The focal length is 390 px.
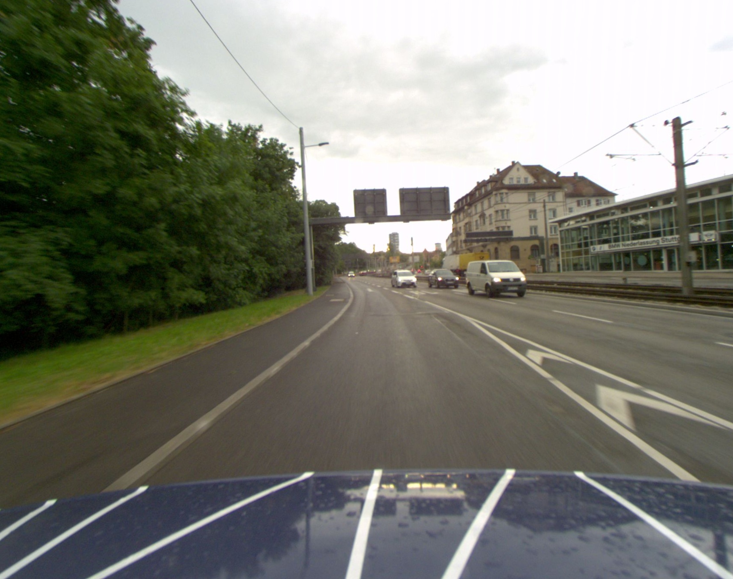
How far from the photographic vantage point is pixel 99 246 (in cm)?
1235

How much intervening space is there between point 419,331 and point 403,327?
3.31 feet

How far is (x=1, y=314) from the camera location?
350 inches

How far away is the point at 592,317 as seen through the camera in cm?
1157

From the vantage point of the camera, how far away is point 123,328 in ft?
52.7

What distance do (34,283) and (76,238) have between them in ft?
7.14

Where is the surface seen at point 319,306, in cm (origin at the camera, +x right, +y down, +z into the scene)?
(-209, 76, 1789)

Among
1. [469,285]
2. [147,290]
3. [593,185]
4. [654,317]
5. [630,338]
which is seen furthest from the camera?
[593,185]

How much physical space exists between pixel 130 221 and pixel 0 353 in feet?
21.3

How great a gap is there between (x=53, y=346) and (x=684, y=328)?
1902cm

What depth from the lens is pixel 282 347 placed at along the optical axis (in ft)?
28.3

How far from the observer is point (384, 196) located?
103 feet

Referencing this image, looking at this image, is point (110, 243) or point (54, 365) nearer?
point (54, 365)

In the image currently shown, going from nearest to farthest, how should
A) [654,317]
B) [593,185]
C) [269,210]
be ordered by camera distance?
[654,317] → [269,210] → [593,185]

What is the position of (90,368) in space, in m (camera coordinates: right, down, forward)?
(-5.11, 1.45, 7.54)

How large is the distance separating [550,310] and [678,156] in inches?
371

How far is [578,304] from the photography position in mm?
15156

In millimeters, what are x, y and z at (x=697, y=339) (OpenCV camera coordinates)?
(6947, 1039, 8022)

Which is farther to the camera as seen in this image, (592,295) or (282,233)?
(282,233)

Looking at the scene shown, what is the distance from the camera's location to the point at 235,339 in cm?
967

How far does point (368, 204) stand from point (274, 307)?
1661 cm

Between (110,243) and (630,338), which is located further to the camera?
(110,243)

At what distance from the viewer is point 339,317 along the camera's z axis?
13840 millimetres
